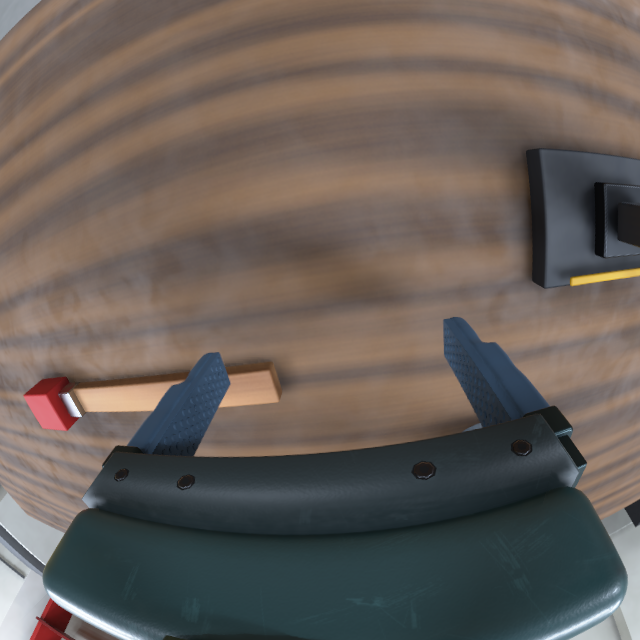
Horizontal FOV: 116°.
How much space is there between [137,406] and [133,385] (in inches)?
0.88

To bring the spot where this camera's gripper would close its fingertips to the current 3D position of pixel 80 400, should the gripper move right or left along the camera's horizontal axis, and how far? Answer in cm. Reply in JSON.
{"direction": "left", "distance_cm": 23.9}

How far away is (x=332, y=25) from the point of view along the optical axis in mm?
131

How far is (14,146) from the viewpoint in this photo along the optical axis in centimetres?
15.8

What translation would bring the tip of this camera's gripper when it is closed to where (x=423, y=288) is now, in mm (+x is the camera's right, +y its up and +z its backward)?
(61, 37, -41)

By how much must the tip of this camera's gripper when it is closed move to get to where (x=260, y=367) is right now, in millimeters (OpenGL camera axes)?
(-46, -16, -62)

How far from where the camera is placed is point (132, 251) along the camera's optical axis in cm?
19.4

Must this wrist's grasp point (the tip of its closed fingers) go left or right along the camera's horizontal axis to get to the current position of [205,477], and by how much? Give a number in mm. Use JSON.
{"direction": "left", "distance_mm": 30}

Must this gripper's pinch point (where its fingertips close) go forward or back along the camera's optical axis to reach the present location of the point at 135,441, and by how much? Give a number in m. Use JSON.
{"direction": "back", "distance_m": 0.058}

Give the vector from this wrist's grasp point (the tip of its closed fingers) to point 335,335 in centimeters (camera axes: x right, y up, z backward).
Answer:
(0.5, 0.6, -5.8)

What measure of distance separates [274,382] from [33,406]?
0.895ft

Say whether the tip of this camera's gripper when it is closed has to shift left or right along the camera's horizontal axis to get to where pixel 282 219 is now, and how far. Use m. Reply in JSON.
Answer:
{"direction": "left", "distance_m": 0.028}

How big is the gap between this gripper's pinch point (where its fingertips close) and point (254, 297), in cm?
7.7

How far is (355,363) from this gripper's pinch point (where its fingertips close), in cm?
7.0

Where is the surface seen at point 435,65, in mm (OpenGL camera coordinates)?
(69, 152, -137)

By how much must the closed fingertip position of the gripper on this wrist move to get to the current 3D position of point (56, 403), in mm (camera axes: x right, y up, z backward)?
(-263, -65, -74)

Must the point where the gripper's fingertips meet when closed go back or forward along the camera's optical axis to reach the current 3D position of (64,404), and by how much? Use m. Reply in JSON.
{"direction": "forward", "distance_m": 0.083}

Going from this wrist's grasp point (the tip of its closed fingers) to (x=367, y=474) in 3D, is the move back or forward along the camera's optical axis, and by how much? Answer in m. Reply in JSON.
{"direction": "back", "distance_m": 0.096}

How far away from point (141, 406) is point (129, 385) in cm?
2.1

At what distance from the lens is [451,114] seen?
0.149 metres
